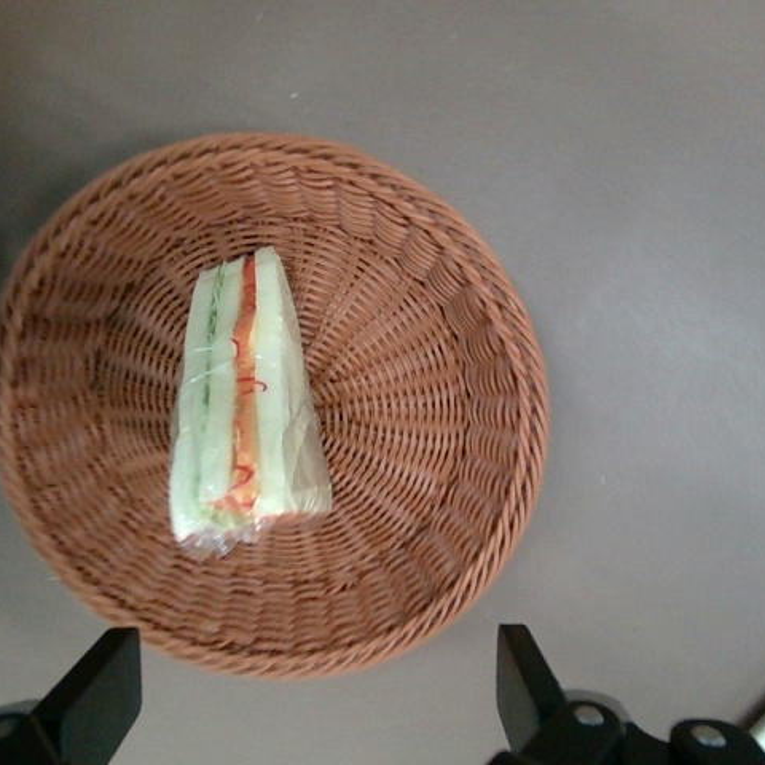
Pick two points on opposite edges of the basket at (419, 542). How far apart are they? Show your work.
Real size ≈ 28.8 cm
Edge pixels: (266, 134), (266, 676)
Size in the image = 676 − 134 = 542 px
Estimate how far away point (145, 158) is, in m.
0.287
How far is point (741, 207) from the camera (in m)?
0.346
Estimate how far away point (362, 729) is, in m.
0.418
